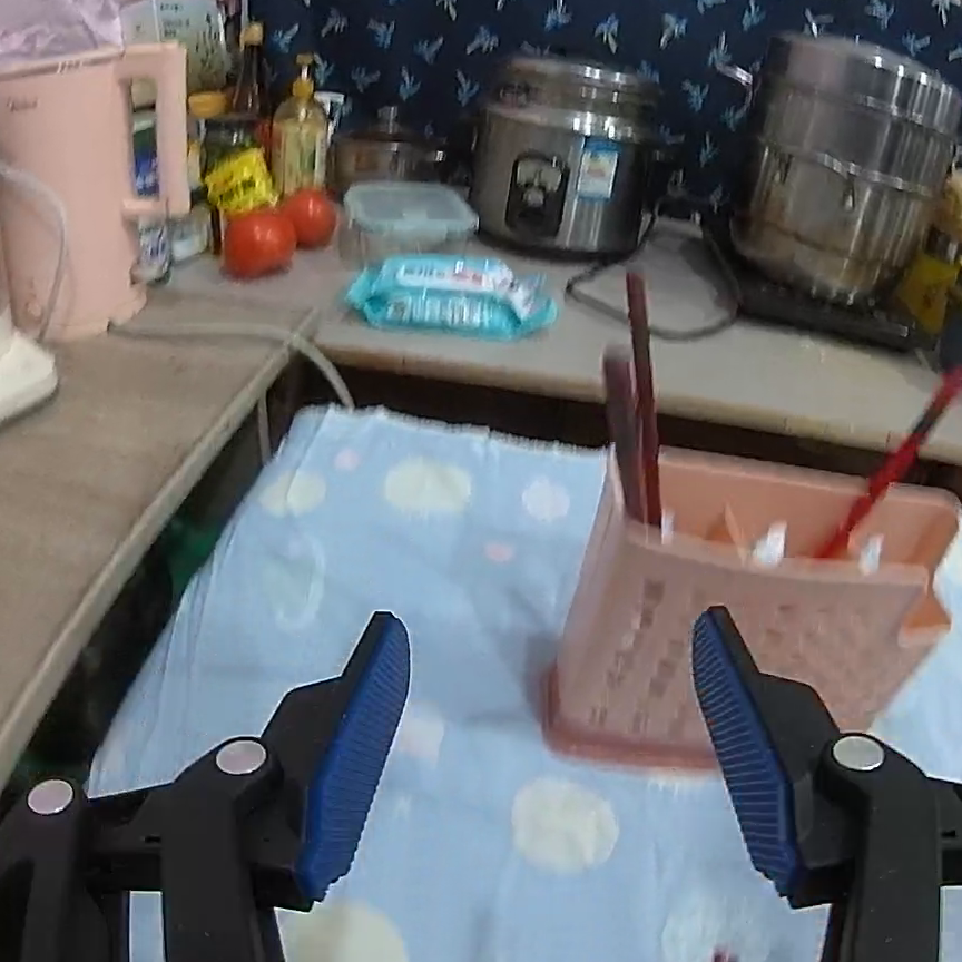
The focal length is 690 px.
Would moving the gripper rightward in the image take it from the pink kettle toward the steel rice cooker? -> Yes
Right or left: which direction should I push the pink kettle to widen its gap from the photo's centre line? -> Left
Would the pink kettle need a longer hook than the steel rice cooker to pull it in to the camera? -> No
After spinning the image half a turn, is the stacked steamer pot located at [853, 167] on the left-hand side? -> Yes
